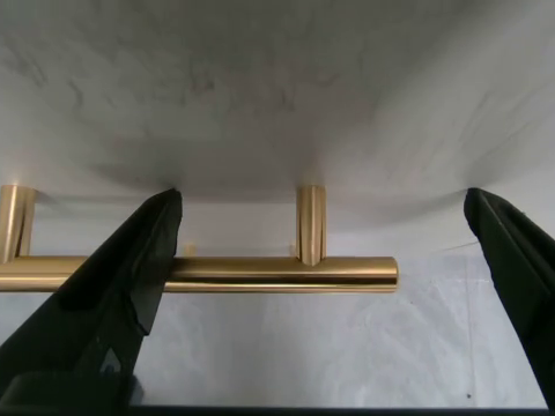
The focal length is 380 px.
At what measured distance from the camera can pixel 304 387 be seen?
19.39 inches

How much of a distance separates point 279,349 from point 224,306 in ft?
0.29

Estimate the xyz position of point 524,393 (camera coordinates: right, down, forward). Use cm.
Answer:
(32.8, 24.7, 48.0)

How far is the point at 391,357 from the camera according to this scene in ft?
1.58

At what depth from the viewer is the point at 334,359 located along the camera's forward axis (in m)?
0.49

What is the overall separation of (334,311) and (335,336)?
0.03 meters

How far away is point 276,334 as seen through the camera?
49.1cm

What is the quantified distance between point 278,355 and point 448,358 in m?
0.22

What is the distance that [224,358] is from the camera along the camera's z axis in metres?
0.49

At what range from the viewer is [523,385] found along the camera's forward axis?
1.566 feet

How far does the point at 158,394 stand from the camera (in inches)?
19.91

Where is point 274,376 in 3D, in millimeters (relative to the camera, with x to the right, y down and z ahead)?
(-3, 220, 494)

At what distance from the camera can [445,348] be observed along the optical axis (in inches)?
18.83

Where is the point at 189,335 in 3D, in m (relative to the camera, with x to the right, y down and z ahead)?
(-0.113, 0.164, 0.492)

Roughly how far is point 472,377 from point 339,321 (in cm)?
18.9

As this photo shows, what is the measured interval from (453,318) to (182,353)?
35.5 cm

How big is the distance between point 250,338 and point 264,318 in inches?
1.21

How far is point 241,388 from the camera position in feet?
1.64
